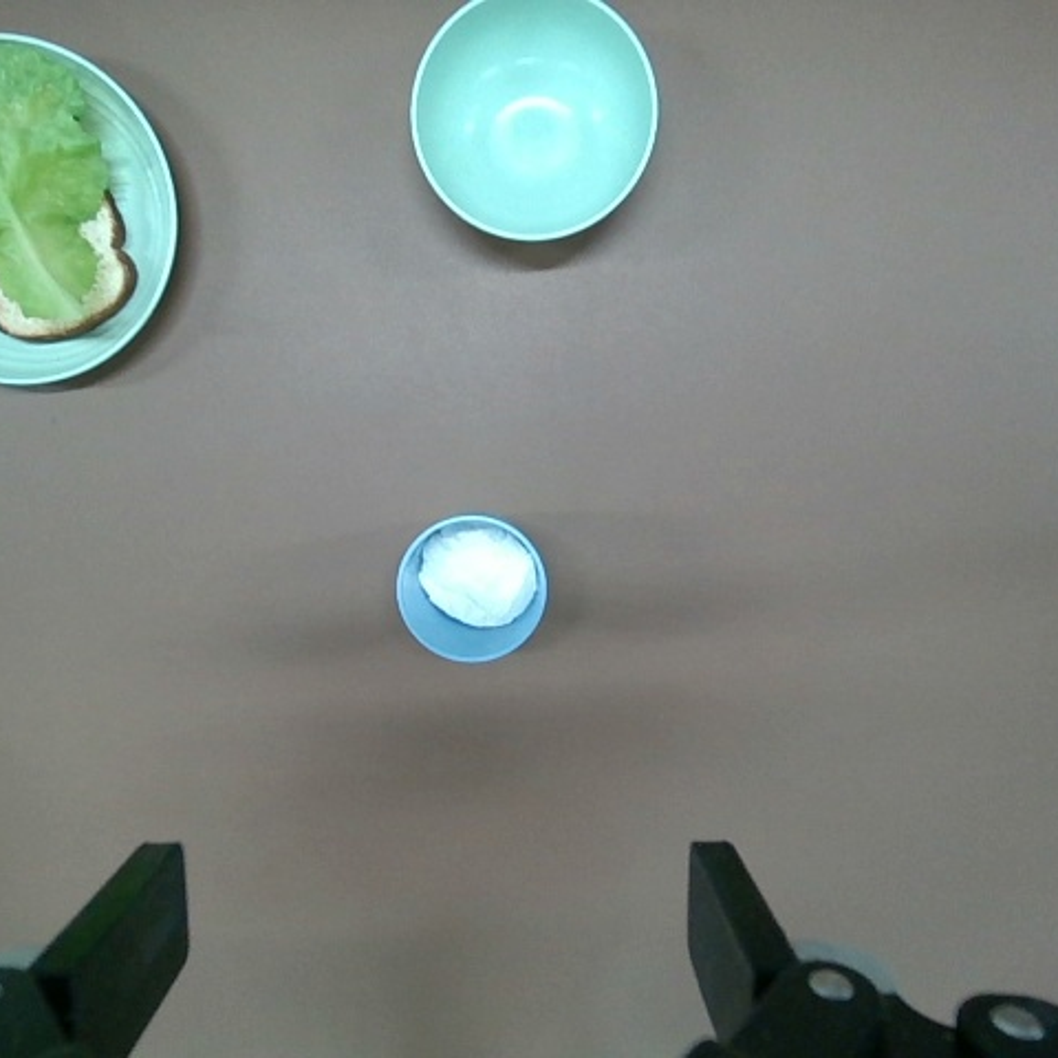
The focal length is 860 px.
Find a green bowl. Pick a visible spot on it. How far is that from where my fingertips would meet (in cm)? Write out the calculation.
Where the fingertips would meet: pixel (440, 861), depth ≈ 16.4 cm
Green bowl: pixel (534, 111), depth ≈ 50.3 cm
Forward = object depth - fingertip depth = 50.3 - 16.4 = 33.9 cm
Right of the fingertips ≈ 3.4 cm
Down from the fingertips ≈ -31.5 cm
Distance = √(forward² + right² + down²) = √(33.9² + 3.4² + (-31.5)²) = 46.4 cm
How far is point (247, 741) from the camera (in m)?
0.57
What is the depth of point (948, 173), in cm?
51.3
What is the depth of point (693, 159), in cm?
51.4
